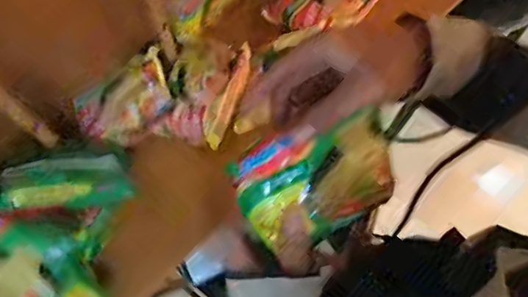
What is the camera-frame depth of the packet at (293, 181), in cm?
41.7
